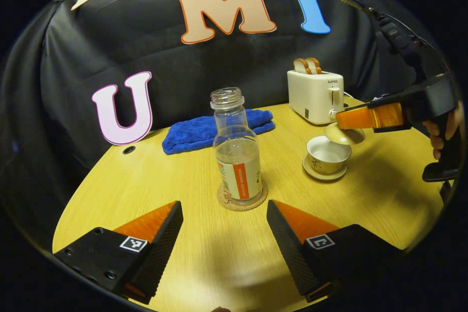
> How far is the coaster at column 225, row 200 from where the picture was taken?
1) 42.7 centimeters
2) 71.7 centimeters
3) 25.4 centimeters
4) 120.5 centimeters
3)
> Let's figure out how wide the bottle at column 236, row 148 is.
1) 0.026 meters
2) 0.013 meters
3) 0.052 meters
3)
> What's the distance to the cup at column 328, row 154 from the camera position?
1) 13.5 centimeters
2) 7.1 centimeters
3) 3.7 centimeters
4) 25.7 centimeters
4)
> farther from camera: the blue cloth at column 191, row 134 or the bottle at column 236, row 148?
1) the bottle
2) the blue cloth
2)
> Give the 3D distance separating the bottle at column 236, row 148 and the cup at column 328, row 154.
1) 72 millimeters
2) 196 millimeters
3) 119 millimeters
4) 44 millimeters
2)
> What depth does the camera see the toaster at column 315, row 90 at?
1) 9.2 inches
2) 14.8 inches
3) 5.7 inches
2)
